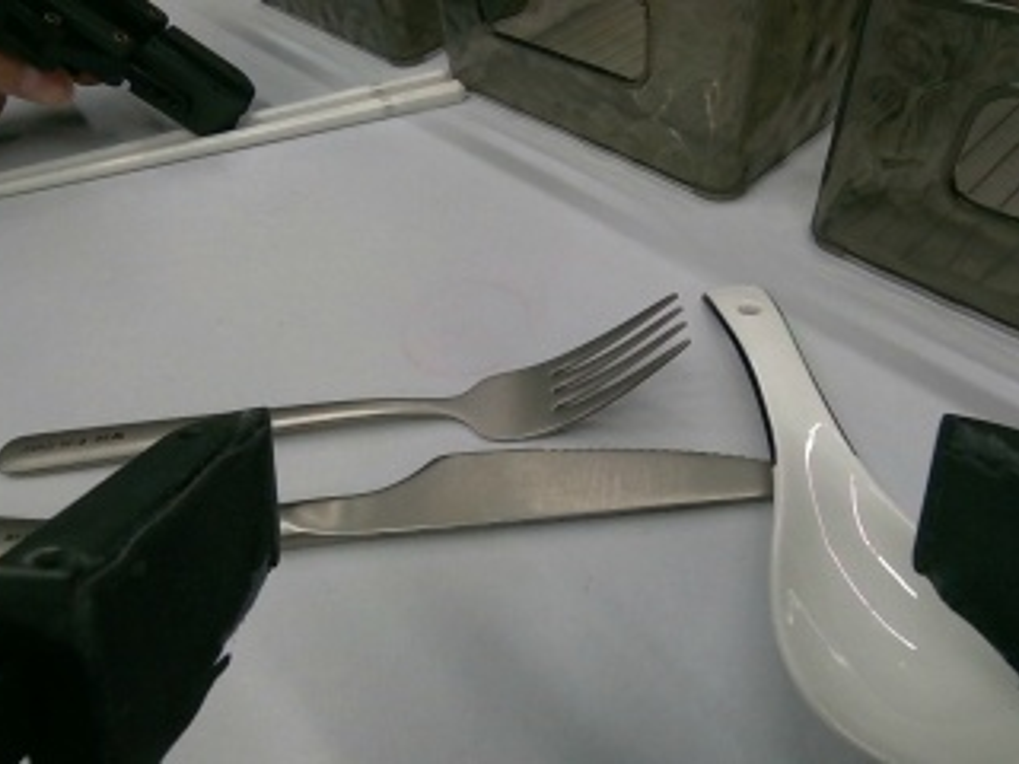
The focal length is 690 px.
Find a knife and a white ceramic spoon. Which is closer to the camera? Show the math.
Knife: at (482, 488), depth ≈ 16.7 cm
White ceramic spoon: at (902, 676), depth ≈ 12.0 cm
Depths: 12.0 < 16.7
Closer: white ceramic spoon
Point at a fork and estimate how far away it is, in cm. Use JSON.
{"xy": [527, 402], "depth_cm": 18.2}
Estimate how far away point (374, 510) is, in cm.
16.7
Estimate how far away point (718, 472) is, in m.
0.160
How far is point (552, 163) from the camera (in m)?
0.254
